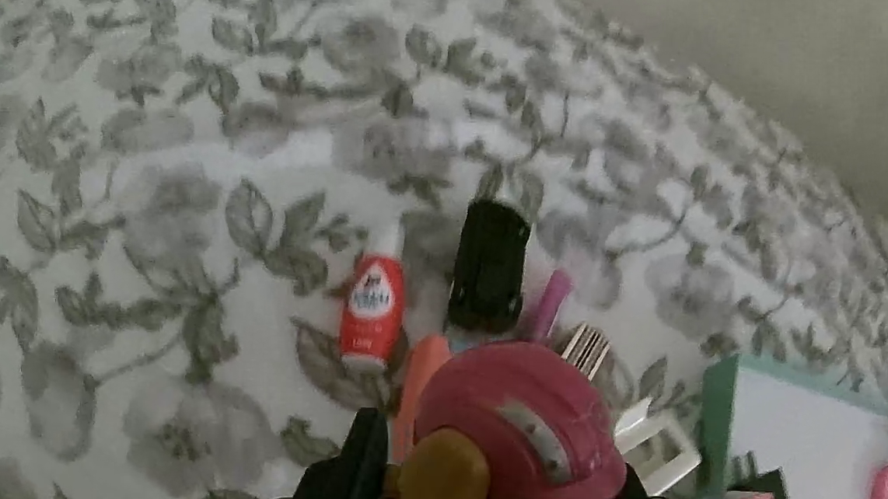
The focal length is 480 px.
Operator: Going by the picture alone, is the small bottle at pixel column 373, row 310 up or down from the figurine? Pick one.
a. down
b. up
Robot: b
Operator: For the figurine to end up at the small bottle, does it shift right or left?
a. right
b. left
Robot: b
Operator: For a robot that picked up the small bottle, which way would it carry it to reach the pink hat, left or right in the frame?
a. right
b. left
Robot: a
Operator: To bring the small bottle over to the pink hat, does the robot need to move it down or up in the image?
a. down
b. up
Robot: a
Operator: Looking at the pink hat, would the small bottle have to come closer to the camera or go farther from it to end up there?
a. closer
b. farther
Robot: a
